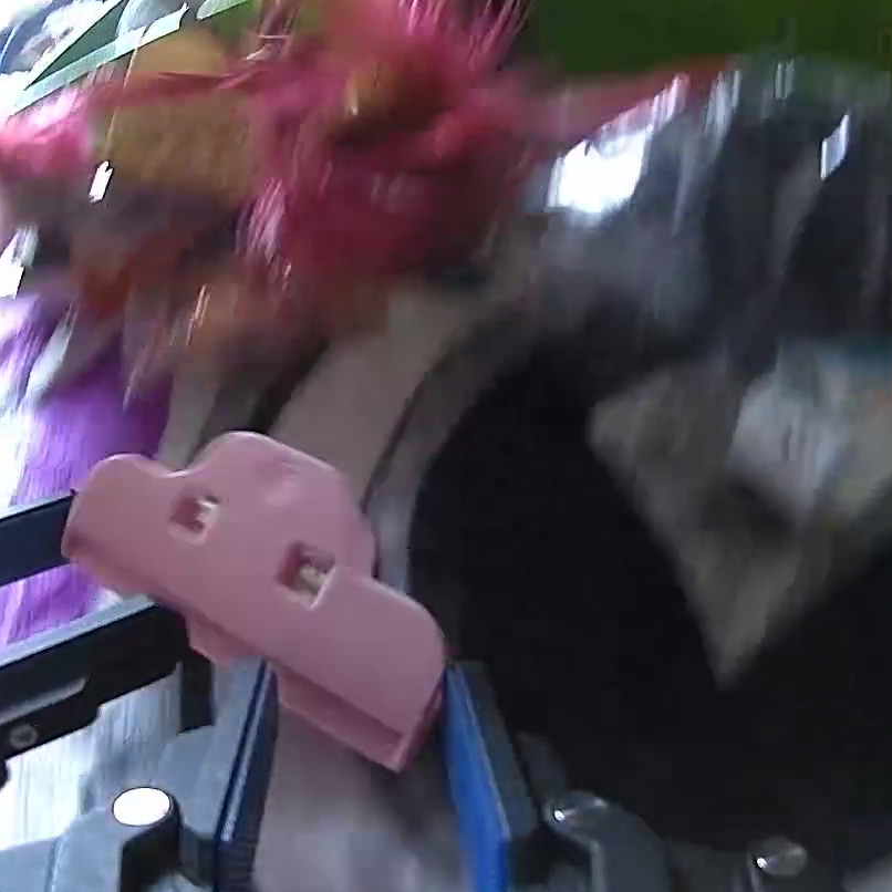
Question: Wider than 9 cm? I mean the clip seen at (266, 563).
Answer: no

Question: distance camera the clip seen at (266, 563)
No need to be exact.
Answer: Approximately 13 cm.

